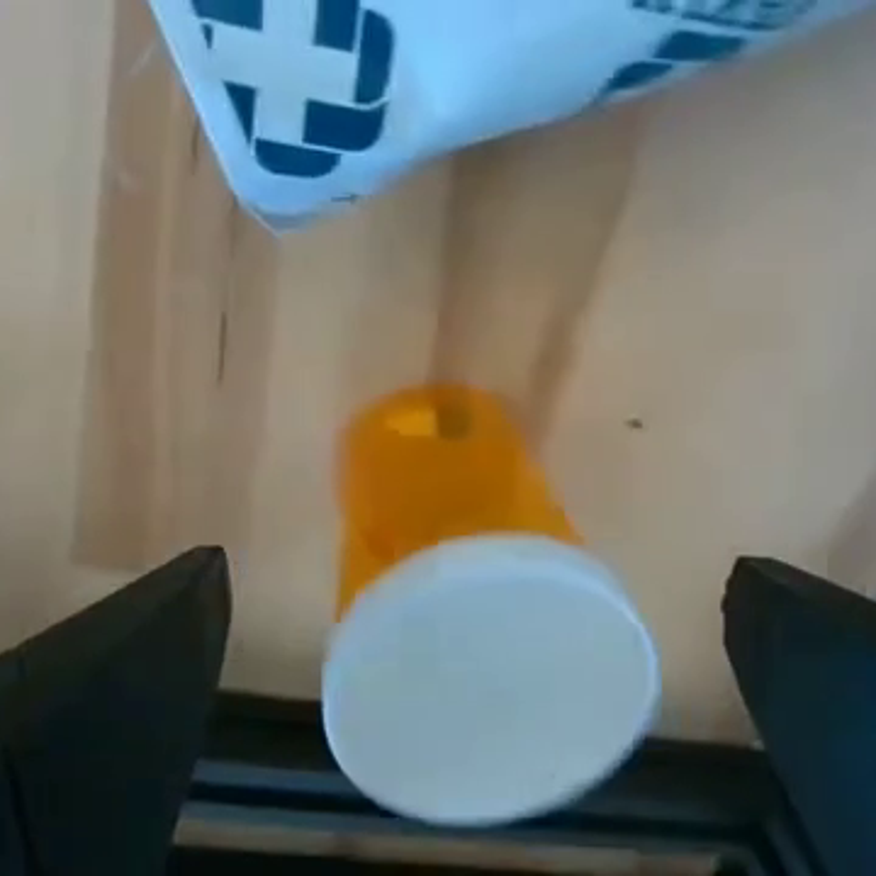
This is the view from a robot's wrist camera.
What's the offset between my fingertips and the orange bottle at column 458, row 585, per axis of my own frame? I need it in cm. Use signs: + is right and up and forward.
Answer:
-0.2, -0.3, +0.5
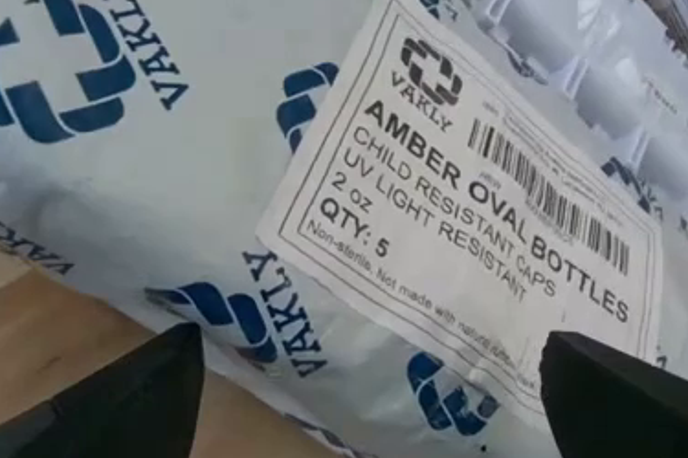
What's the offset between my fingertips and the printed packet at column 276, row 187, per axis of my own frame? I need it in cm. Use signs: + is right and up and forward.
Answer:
-1.7, +3.0, +0.2
